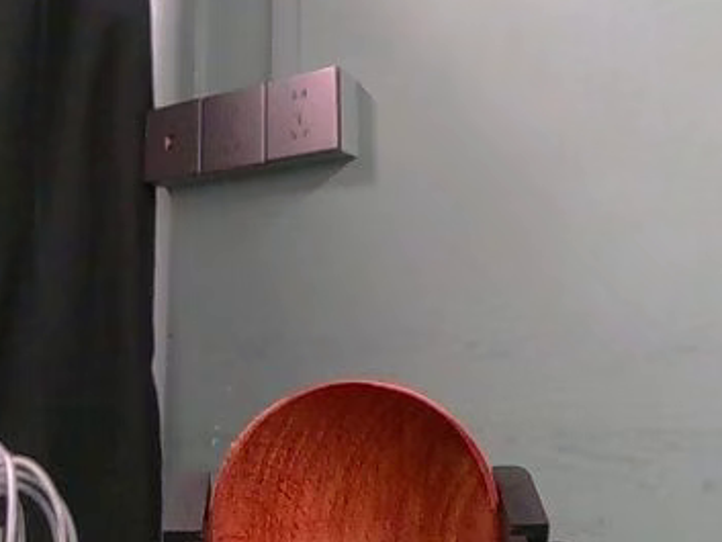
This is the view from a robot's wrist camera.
Tell me how far it is between the point at (x=694, y=350) and the point at (x=665, y=29). Report lengths in cm. Number only.

26.4

Tell me how far it is between the point at (x=675, y=289) and the point at (x=283, y=136). Report lengths in cm. Number only.

39.0

Tell me how far it is between the point at (x=138, y=264) and the point at (x=583, y=248). Report lengths in cm. Number only.

48.1

Depth to the point at (x=675, y=289), please. Report lengths in cm. Number only.

66.3

